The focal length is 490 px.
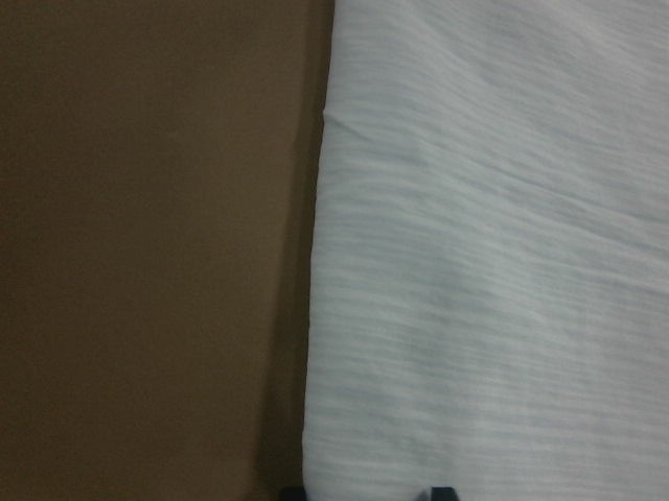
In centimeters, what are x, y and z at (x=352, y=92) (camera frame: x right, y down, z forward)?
(0.7, -6.1, 18.4)

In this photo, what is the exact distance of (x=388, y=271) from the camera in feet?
0.554

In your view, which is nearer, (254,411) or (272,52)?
(254,411)

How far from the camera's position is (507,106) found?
0.654ft

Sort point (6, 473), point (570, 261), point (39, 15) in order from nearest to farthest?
point (6, 473)
point (39, 15)
point (570, 261)

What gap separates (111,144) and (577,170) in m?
0.181

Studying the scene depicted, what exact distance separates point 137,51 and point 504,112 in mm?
143

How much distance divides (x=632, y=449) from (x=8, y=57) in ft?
0.874

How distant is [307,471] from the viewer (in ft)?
0.511

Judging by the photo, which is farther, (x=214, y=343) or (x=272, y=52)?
(x=272, y=52)

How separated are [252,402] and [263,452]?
16 millimetres

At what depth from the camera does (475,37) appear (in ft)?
0.659

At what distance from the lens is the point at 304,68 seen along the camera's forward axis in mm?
186

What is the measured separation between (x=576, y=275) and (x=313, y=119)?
0.120 m

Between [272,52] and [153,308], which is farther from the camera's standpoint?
[272,52]

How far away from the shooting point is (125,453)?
0.149 metres

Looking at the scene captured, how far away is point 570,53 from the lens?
21.1 centimetres

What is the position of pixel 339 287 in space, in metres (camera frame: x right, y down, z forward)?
(0.001, 0.012, 0.165)

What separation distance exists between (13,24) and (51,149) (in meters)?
0.048

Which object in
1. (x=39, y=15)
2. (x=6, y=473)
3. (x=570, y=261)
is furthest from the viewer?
(x=570, y=261)

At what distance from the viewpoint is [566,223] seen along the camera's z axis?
196mm

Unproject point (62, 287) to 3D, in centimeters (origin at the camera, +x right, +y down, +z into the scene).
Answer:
(-8.6, 1.1, 15.4)

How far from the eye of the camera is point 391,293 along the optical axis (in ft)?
0.550
